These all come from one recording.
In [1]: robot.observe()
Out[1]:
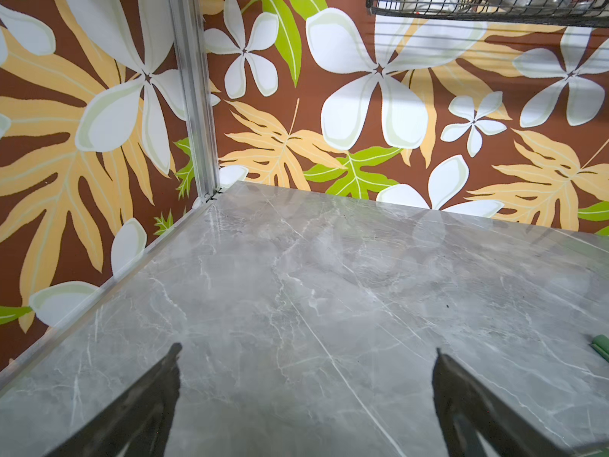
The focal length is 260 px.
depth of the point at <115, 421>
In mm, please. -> 66 millimeters
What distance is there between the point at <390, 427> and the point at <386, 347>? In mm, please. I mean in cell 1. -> 67 millimeters
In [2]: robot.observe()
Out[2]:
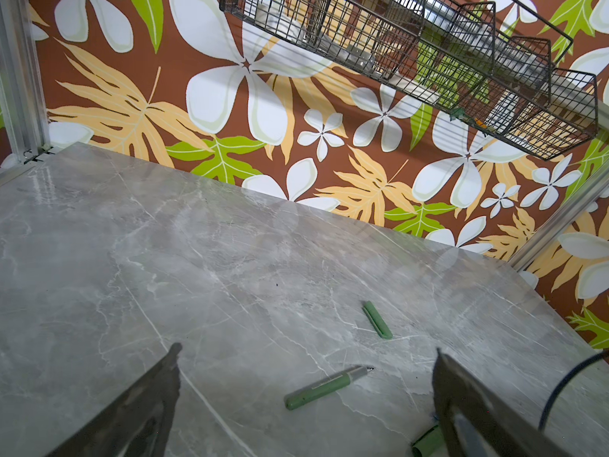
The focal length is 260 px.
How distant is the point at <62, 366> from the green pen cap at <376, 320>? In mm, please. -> 356 millimeters
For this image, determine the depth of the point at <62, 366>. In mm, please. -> 224 millimeters
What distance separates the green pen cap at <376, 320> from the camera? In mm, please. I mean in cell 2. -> 386 millimeters
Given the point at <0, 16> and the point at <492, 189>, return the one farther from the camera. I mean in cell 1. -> the point at <492, 189>
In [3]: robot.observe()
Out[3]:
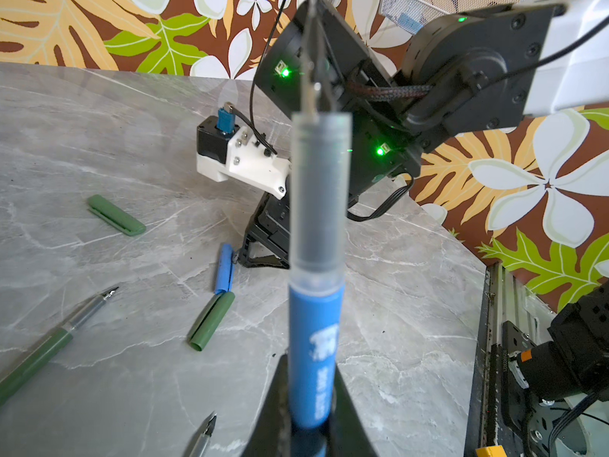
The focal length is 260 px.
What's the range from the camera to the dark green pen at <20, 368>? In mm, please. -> 171 millimeters
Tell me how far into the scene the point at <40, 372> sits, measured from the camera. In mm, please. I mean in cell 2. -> 216 millimeters
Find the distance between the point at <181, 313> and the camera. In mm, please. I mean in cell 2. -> 296 millimeters
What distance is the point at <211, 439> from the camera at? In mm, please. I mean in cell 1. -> 190 millimeters
